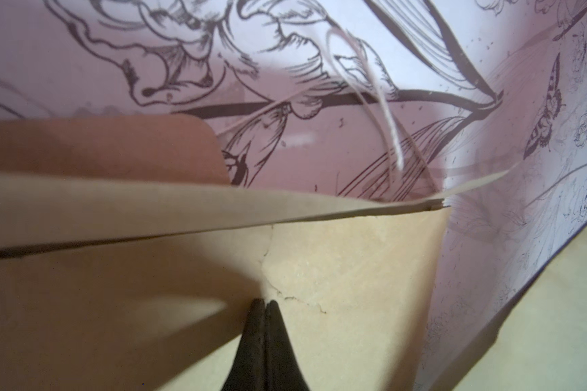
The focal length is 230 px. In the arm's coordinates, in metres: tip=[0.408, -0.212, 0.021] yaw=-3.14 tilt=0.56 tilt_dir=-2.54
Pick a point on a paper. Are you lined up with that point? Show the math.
Paper: pixel (106, 317)
Where the gripper would land: (258, 302)
Error right in the picture ≈ -0.055 m
Error up in the picture ≈ 0.015 m (measured parallel to the ground, though from here the point appears below the landing spot)
Picture right, in the arm's axes = (cos(yaw), sin(yaw)) = (cos(-3.14), sin(-3.14)) = (-1.000, -0.002)
Picture up, in the arm's axes = (-sin(yaw), cos(yaw)) = (0.002, -1.000)
Move = error right × picture right + error up × picture up = -0.055 × (-1.000, -0.002) + 0.015 × (0.002, -1.000) = (0.055, -0.015) m
Target = tip + move = (0.408, -0.212) + (0.055, -0.015) = (0.463, -0.227) m
Distance to move = √(0.055² + (-0.015)²) = 0.057 m
Lined up (within 0.02 m)? 0.057 ≥ 0.02, so no
